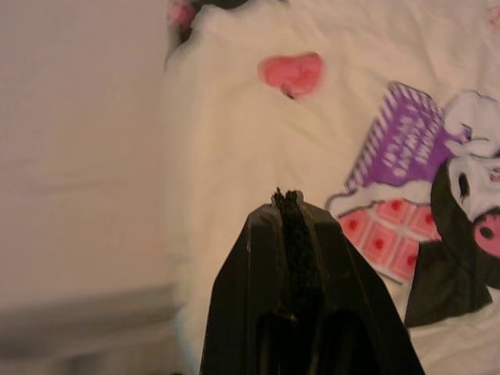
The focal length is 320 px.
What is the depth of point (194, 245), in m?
0.276
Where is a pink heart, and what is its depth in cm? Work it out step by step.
Location: (295, 74)
Edge pixels: (263, 79), (321, 73)
Span in pixels = sqrt((321 - 263)^2 + (79 - 73)^2) = 58 px
Physical span ≈ 6.2 cm
Depth = focal length * physical span / span in pixels = 320 * 6.2 / 58 = 34.2 cm
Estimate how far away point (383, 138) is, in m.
0.290
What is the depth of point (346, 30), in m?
0.359
